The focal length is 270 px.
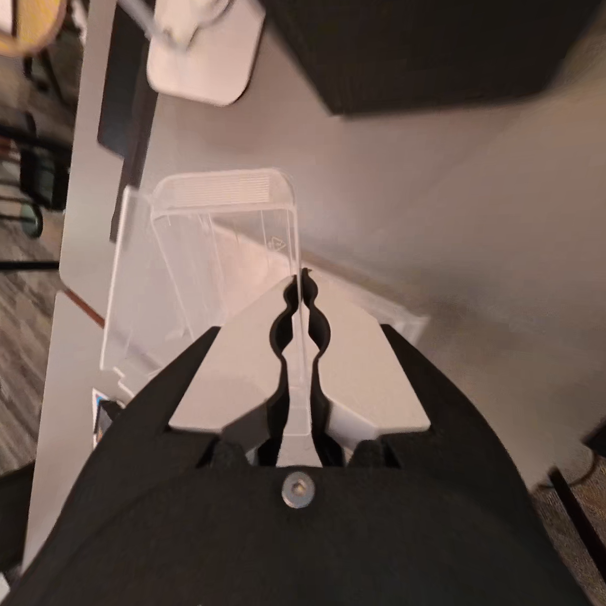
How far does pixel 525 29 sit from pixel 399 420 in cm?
20.7

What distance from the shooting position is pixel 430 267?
0.809 ft

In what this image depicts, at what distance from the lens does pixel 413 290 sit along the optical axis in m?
0.256

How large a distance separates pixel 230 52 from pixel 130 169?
21.8cm

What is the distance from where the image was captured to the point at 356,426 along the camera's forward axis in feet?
0.213

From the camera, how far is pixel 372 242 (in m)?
0.266

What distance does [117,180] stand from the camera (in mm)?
415

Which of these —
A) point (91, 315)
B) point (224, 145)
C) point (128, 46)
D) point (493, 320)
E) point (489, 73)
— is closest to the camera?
point (489, 73)

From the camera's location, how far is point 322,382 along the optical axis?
7.4 centimetres

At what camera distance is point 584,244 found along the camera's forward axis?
20.1 centimetres

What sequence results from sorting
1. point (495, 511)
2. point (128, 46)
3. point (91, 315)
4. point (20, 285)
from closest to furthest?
point (495, 511) < point (128, 46) < point (91, 315) < point (20, 285)

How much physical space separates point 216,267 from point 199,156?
255 millimetres

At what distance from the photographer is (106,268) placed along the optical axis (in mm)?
458

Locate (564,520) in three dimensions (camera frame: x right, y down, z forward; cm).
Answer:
(76.6, 63.6, 79.6)

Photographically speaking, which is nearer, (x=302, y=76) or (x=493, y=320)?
(x=493, y=320)

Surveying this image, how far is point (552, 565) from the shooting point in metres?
0.044

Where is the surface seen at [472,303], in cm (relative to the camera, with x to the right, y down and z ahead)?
(14.9, 0.1, 23.6)

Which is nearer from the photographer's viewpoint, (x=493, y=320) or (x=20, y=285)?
(x=493, y=320)

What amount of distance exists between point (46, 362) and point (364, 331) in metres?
2.814

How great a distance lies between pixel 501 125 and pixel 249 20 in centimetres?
27.5

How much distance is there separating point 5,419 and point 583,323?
3982 millimetres

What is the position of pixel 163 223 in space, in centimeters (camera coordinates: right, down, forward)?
(-7.2, -4.1, 13.8)

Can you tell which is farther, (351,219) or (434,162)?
(351,219)
